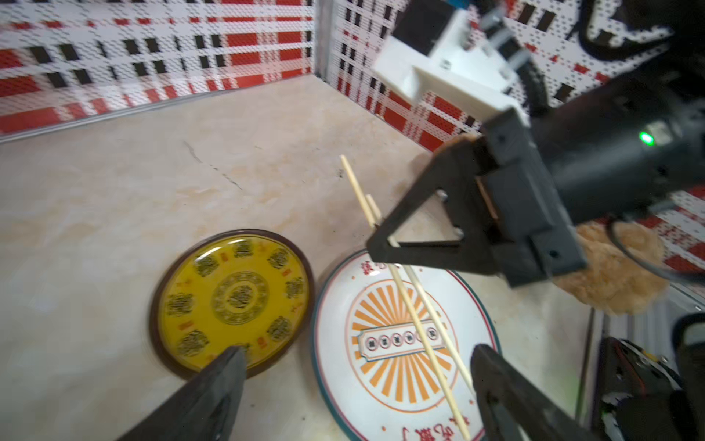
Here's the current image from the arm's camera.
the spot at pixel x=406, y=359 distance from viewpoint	25.3 cm
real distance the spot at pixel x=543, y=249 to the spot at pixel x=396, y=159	39.2 cm
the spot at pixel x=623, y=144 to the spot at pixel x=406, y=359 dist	23.1 cm
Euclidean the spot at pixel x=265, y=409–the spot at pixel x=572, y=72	57.2 cm
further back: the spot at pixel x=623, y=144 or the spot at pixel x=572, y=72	the spot at pixel x=572, y=72
